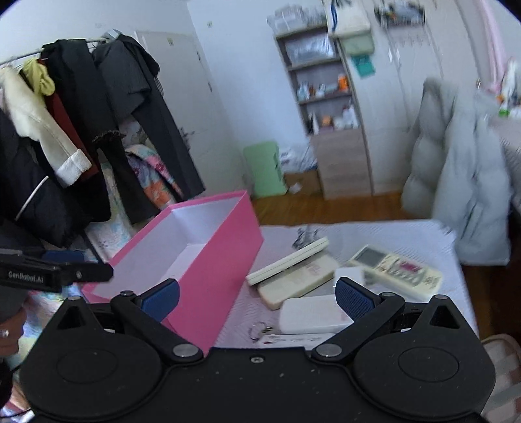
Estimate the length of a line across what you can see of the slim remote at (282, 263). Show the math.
Actual size: about 13.9 cm
Edge pixels: (247, 281), (328, 241)
Size in the image = sqrt((328 - 247)^2 + (281 - 241)^2) = 90 px
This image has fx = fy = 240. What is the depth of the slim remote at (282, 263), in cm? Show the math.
Distance from the camera = focal length * actual size / size in the image = 240 * 13.9 / 90 = 37.1 cm
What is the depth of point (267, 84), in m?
2.02
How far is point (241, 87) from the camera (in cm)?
213.4
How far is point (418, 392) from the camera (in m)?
0.04
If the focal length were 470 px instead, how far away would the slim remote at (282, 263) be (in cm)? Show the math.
Distance from the camera = focal length * actual size / size in the image = 470 * 13.9 / 90 = 72.6 cm
